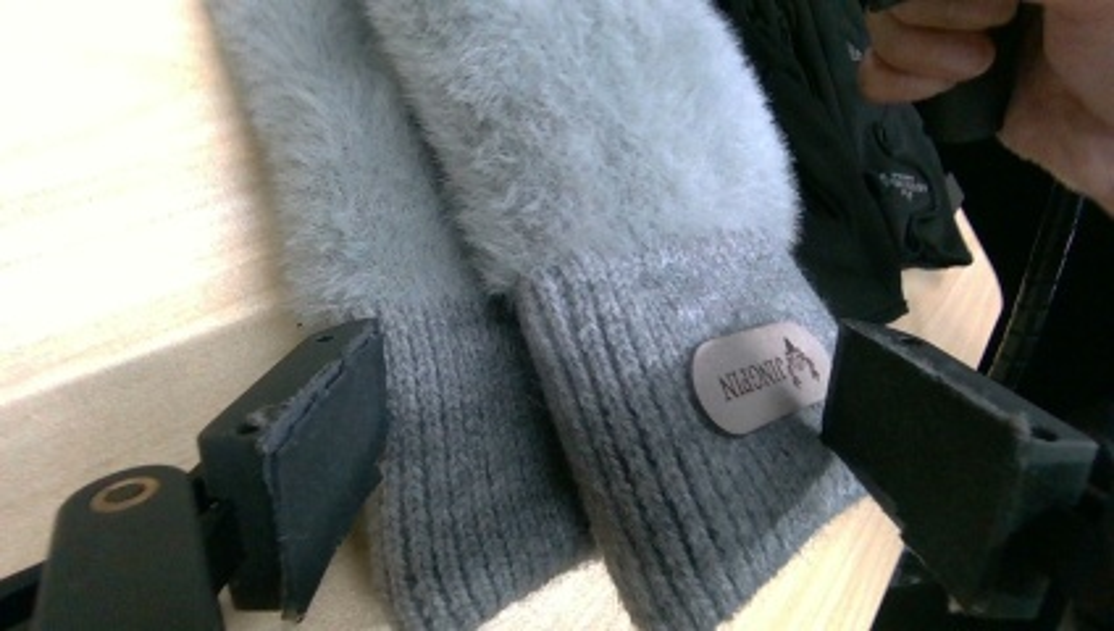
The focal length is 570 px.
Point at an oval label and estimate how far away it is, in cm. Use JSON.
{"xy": [763, 377], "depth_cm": 10.9}
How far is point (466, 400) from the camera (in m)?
0.11
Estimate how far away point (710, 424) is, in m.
0.11
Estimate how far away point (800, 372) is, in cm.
10.8
